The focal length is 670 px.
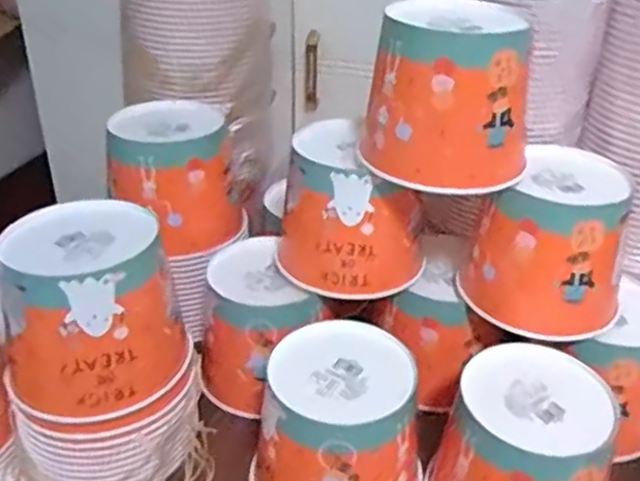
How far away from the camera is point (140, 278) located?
0.56 metres

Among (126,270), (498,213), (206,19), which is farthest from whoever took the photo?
(206,19)

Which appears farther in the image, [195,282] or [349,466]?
[195,282]

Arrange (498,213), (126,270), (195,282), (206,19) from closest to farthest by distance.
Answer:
(126,270) → (498,213) → (195,282) → (206,19)

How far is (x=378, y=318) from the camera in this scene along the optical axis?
2.345ft

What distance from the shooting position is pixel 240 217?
80.4cm

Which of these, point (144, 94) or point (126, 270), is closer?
point (126, 270)

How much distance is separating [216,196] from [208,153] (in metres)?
0.06

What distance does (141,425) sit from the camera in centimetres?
60.2

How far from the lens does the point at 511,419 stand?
0.55 metres

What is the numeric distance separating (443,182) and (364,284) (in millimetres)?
141

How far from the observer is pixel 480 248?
0.64 meters

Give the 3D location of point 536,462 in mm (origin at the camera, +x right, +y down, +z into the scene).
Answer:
(169, 172, 525)

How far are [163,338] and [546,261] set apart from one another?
0.34 metres

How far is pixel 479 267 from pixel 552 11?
0.830 ft

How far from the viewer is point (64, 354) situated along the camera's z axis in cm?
54.4

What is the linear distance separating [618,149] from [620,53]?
97 millimetres

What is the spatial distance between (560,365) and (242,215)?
1.299 feet

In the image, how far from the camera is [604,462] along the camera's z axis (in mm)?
529

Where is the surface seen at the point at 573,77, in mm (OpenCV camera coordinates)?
(258, -166, 668)

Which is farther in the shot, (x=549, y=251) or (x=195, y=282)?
(x=195, y=282)

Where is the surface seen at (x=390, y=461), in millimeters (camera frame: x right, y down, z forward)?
(60, 184, 567)

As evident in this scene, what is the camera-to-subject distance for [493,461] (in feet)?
1.78
